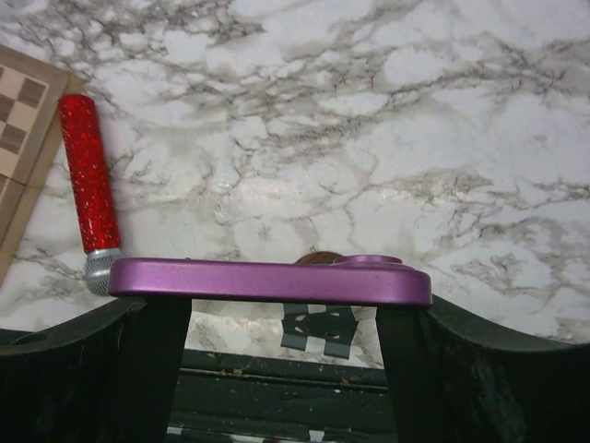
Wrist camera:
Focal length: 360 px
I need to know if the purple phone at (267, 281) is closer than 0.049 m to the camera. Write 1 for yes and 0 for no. 0
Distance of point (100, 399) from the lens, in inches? 3.0 in
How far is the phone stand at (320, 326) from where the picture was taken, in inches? 15.6 in
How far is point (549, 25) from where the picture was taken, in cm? 38.2 cm
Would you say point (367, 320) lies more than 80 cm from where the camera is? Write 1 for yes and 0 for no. 0
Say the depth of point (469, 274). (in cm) 38.5 cm
